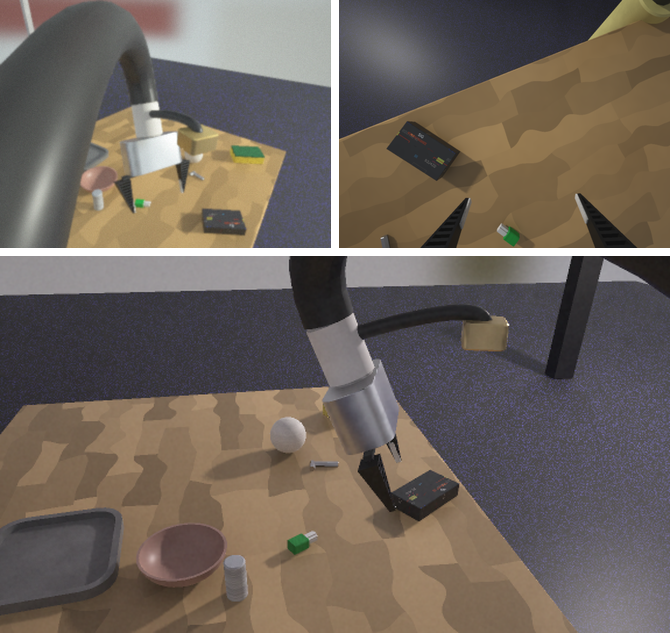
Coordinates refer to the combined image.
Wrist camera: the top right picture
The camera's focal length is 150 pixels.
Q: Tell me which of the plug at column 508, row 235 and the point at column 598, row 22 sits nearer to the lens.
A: That's the plug at column 508, row 235.
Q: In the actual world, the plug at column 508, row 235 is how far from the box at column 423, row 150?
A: Close to 18.8 centimeters.
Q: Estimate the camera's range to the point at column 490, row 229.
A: Its depth is about 25.5 centimeters.
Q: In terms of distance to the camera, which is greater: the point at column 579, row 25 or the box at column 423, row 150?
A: The point at column 579, row 25 is further.
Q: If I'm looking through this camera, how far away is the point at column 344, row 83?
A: It's 98.0 centimeters away.
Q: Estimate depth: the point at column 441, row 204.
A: About 26.1 centimeters from the camera.
